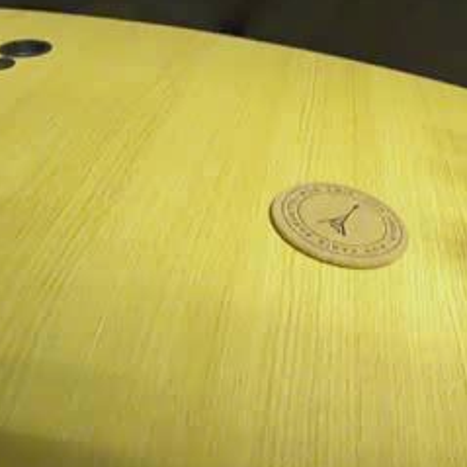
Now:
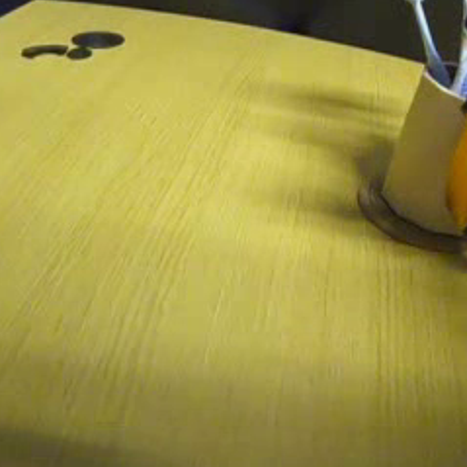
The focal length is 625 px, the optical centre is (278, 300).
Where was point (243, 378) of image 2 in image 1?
[115, 413]
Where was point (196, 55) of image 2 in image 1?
[125, 62]
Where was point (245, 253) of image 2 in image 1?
[136, 274]
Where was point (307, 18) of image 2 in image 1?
[244, 19]
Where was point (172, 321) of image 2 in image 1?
[49, 351]
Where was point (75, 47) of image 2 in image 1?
out of view
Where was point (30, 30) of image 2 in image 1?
out of view
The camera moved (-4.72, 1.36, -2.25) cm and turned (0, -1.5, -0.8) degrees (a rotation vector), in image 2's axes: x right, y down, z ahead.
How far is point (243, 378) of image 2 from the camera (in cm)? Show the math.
In image 1: (115, 413)
Lens distortion: too large to triangulate
Estimated depth ≈ 27.8 cm
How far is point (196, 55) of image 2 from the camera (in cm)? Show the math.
In image 1: (125, 62)
Lens distortion: too large to triangulate
Estimated depth ≈ 55.5 cm
